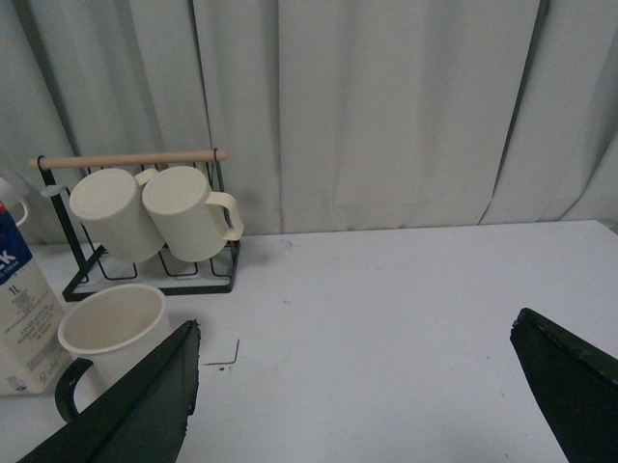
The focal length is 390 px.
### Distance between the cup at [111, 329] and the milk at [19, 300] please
0.104 meters

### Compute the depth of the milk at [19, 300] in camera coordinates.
0.307 meters

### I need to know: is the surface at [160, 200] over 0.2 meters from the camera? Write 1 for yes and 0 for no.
1

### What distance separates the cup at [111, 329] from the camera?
0.397 meters

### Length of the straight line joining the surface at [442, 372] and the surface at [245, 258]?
0.323 meters

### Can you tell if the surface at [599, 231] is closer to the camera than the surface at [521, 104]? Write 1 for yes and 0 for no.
0

